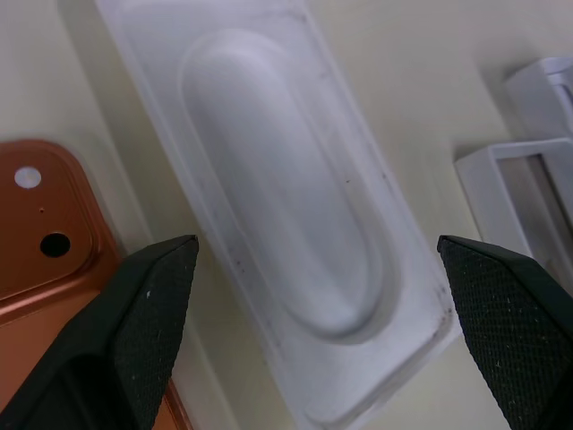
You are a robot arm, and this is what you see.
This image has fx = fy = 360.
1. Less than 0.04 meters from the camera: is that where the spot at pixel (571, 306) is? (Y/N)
N
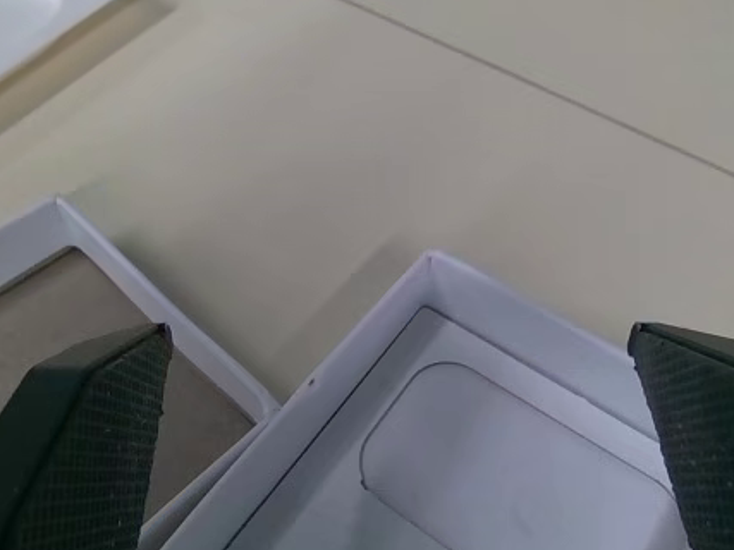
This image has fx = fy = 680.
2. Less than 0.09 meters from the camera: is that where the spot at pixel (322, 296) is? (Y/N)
N
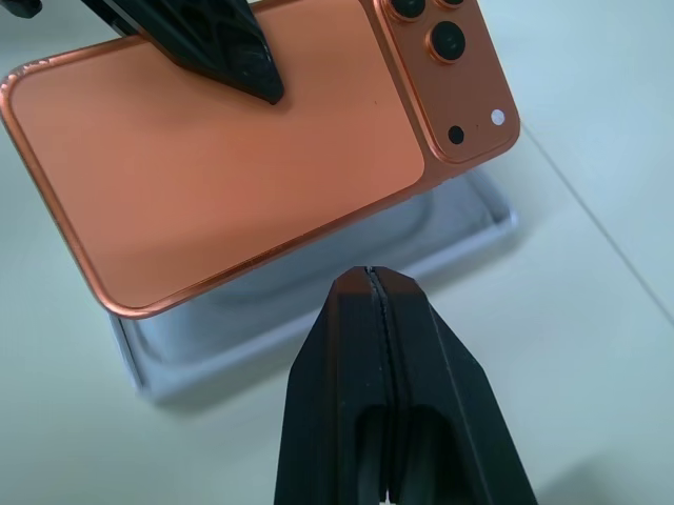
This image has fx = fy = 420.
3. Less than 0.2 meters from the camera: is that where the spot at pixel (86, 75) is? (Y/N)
Y
